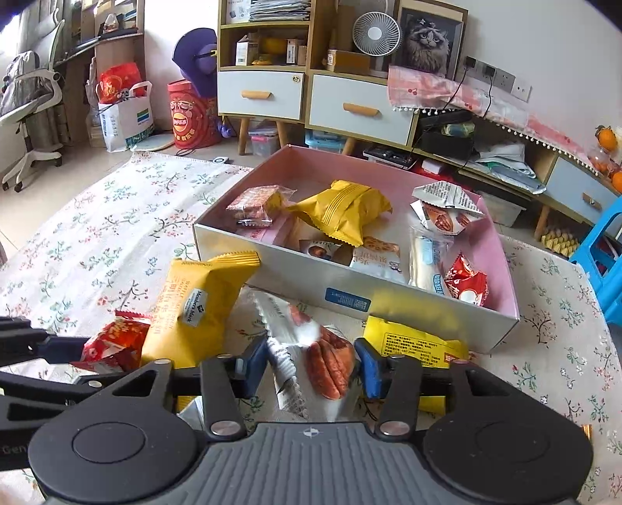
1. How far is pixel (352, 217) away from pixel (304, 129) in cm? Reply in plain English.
My estimate is 102.3 cm.
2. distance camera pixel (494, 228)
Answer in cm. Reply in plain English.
24.9 cm, roughly.
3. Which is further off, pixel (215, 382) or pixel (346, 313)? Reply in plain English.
I think pixel (346, 313).
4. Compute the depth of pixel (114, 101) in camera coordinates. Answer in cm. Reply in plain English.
It's about 104.8 cm away.
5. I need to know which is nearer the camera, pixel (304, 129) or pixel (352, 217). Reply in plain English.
Pixel (352, 217) is the nearer one.
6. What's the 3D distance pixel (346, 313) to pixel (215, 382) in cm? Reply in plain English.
Estimated: 14.5 cm.
